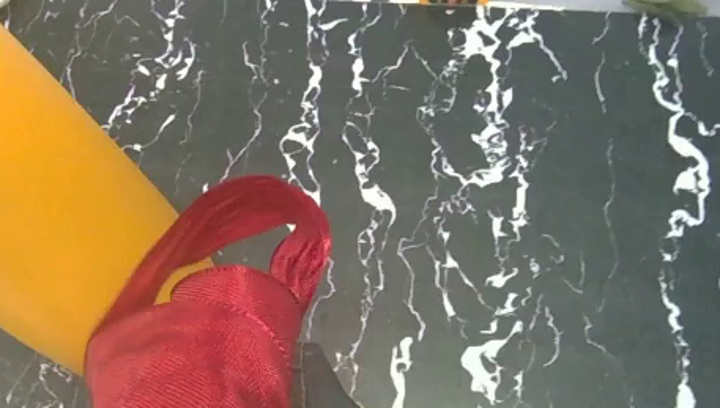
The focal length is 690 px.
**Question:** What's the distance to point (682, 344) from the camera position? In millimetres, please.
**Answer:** around 488 mm

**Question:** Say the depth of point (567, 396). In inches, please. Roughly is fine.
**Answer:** around 18 in

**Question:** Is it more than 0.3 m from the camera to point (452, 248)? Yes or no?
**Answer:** yes

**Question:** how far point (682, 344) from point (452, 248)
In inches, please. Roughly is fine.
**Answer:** around 7 in

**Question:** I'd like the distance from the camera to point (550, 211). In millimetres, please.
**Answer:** around 534 mm

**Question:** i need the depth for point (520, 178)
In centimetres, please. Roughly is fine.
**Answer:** around 55 cm

